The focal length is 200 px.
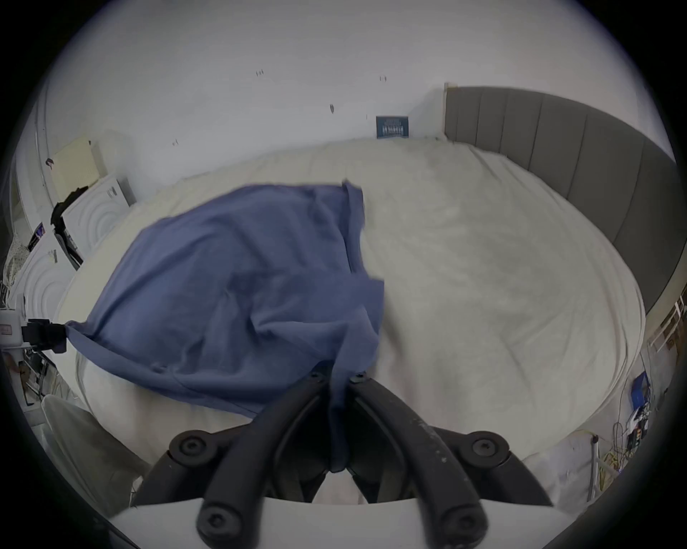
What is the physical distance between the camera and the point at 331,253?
230 mm

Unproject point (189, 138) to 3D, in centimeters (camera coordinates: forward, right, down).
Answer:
(80.1, -93.2, -82.2)

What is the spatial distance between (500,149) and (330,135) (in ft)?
2.697

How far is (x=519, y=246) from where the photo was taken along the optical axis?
0.229 meters

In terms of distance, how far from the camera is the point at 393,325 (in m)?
0.178

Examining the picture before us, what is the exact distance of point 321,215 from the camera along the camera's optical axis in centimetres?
27.5

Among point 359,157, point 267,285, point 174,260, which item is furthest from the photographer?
point 359,157

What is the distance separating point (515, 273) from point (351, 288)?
21.1cm

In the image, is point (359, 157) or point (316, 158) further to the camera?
point (316, 158)

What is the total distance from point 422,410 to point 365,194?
13.39 inches

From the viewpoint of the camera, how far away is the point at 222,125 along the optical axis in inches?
31.37

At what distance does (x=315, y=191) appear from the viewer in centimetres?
32.2

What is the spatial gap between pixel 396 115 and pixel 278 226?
1.041 meters

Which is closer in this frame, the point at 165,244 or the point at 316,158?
the point at 165,244

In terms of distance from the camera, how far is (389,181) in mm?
385

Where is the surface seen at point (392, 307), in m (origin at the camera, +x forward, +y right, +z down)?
(0.191, 0.047, 0.031)

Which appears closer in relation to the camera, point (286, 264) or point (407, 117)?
point (286, 264)

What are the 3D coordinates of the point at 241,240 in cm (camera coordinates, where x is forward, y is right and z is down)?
(26.6, -14.7, -5.1)

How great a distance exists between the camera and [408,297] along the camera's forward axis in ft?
0.645

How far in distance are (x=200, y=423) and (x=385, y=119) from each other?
127.0 cm

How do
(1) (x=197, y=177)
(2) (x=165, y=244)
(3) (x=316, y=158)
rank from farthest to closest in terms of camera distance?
(1) (x=197, y=177)
(3) (x=316, y=158)
(2) (x=165, y=244)

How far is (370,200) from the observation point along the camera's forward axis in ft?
1.102

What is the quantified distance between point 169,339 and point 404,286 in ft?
0.865
